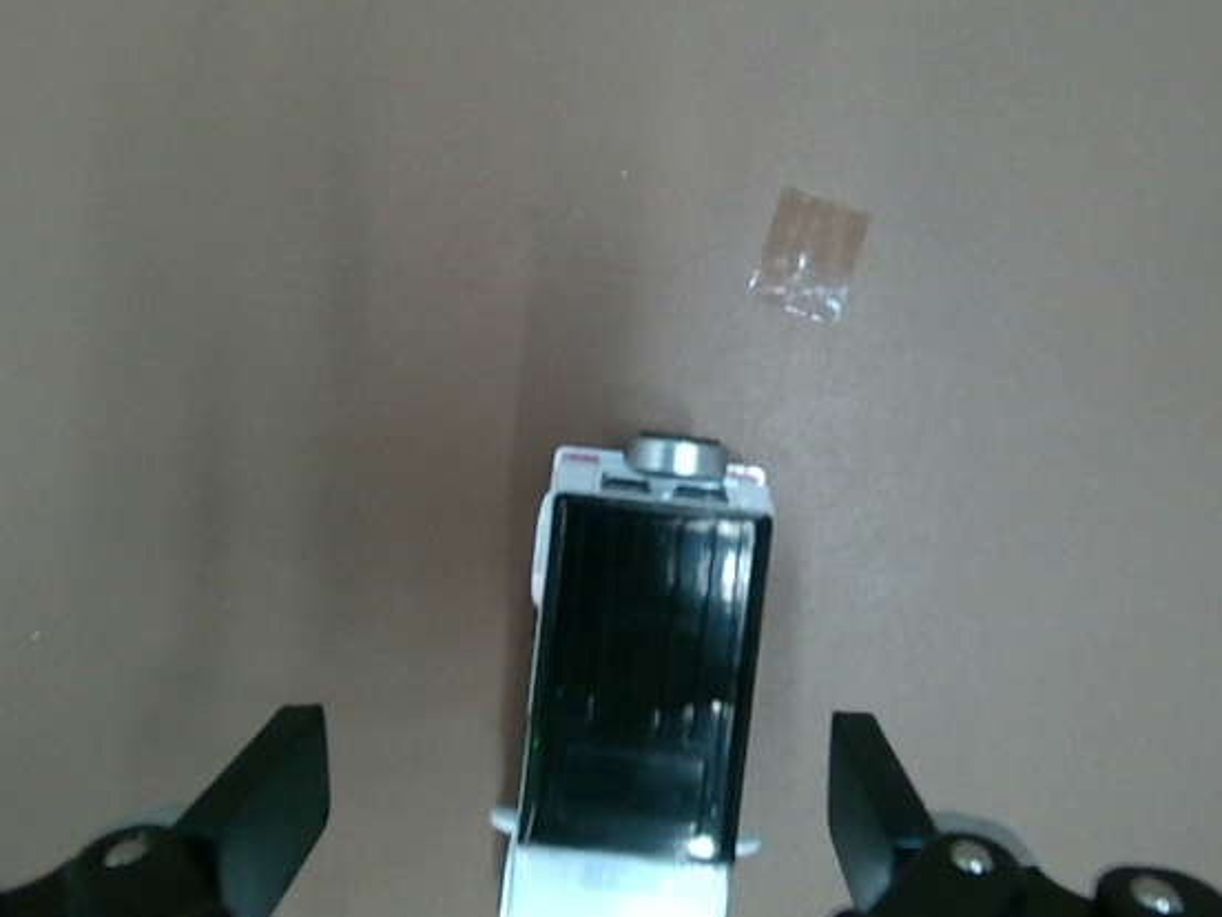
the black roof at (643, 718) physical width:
4.3 cm
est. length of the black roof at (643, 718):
7.1 cm
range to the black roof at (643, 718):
17.0 cm
